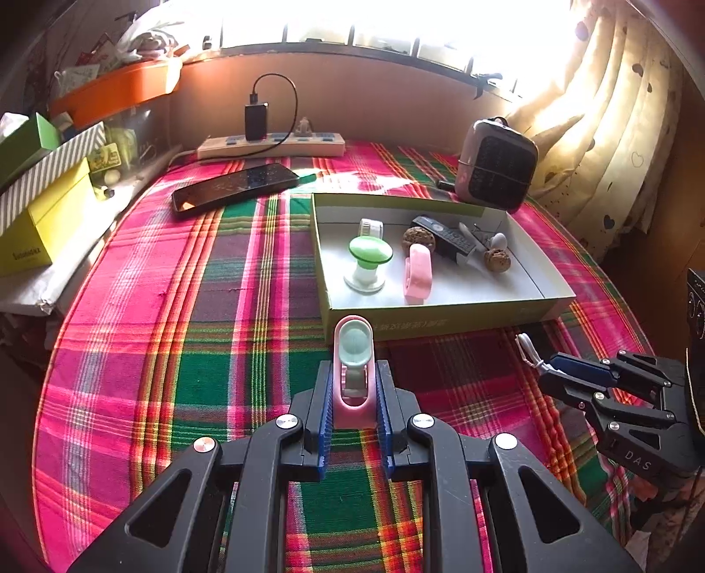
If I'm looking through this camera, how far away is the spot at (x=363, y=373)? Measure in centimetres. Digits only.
11.0
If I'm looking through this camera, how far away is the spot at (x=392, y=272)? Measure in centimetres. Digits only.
23.4
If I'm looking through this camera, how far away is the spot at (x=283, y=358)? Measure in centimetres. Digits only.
16.8
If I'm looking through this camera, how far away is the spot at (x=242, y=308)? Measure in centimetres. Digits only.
18.9
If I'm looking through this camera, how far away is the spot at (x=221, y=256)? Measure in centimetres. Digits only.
22.3
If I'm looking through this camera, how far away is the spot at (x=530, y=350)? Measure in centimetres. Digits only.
16.2
